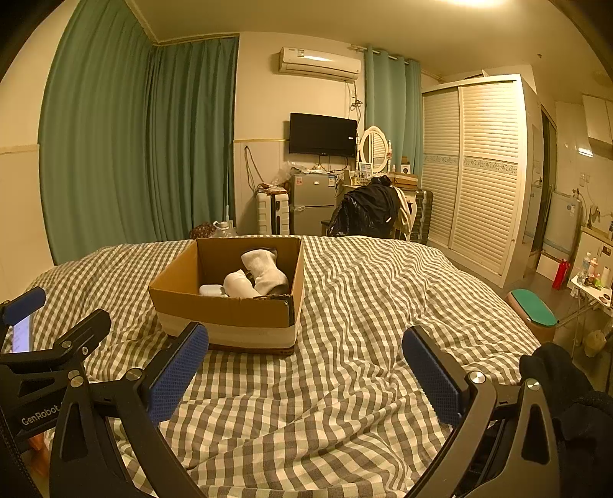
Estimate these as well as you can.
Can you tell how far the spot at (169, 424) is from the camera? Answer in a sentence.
It's 0.17 m away.
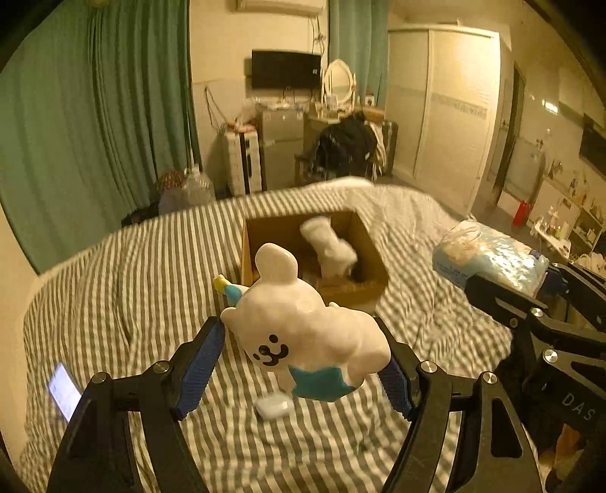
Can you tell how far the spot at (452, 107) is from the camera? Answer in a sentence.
It's 1.56 m away.
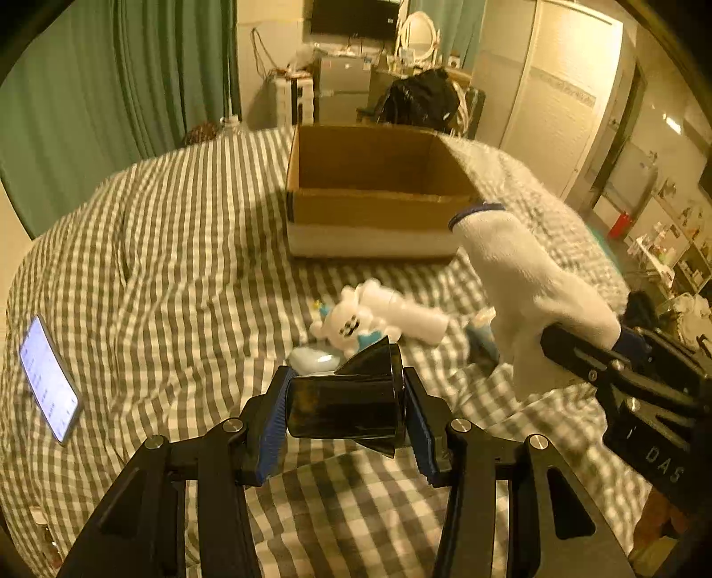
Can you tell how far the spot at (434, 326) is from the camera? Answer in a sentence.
It's 0.25 m away.
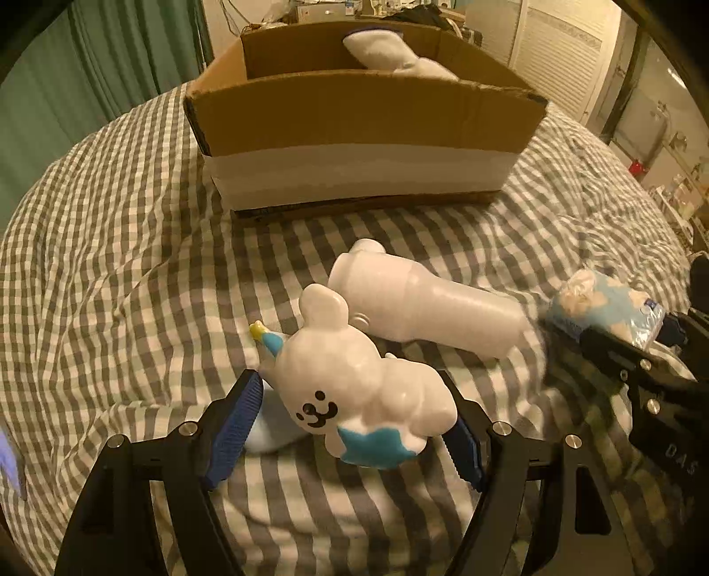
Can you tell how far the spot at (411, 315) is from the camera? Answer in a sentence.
It's 0.12 m away.
